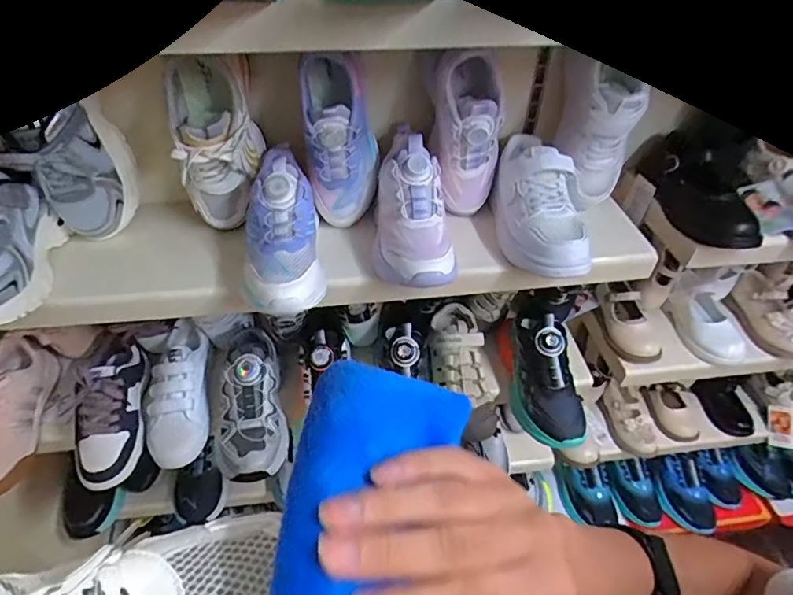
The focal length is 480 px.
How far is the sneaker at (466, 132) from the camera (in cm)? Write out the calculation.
Edge pixels: (471, 49), (460, 215)
True span across the view ≈ 20.6 cm
Span in the image = sqrt((471 - 460)^2 + (215 - 49)^2) = 166 px
Distance from the camera = focal length * true span / span in the image = 480 * 20.6 / 166 = 59.6 cm
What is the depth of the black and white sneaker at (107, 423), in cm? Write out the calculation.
Edge pixels: (116, 336), (104, 490)
True span across the view ≈ 23.2 cm
Span in the image = sqrt((116 - 104)^2 + (490 - 336)^2) = 154 px
Distance from the camera = focal length * true span / span in the image = 480 * 23.2 / 154 = 72.3 cm
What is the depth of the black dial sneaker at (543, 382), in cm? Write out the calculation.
Edge pixels: (528, 301), (560, 449)
True span across the view ≈ 24.2 cm
Span in the image = sqrt((560 - 528)^2 + (449 - 301)^2) = 151 px
Distance from the camera = focal length * true span / span in the image = 480 * 24.2 / 151 = 76.9 cm
